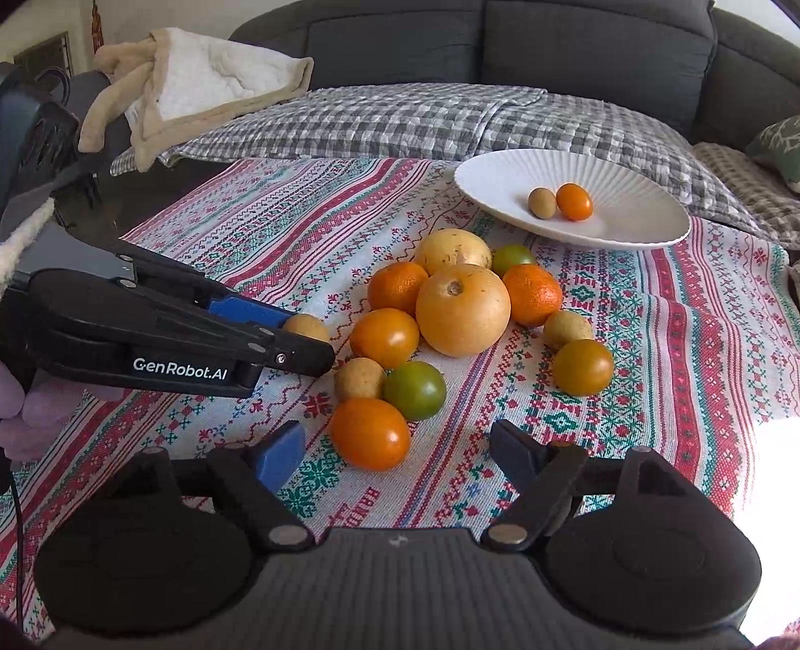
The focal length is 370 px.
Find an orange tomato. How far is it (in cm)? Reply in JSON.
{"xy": [368, 432], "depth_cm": 14.4}
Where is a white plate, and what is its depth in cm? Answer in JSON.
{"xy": [637, 215], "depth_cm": 26.9}
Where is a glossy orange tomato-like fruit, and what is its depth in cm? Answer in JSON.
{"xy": [573, 199], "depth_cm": 27.7}
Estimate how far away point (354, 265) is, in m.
0.258
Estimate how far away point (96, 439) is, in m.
0.161
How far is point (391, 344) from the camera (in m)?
0.183
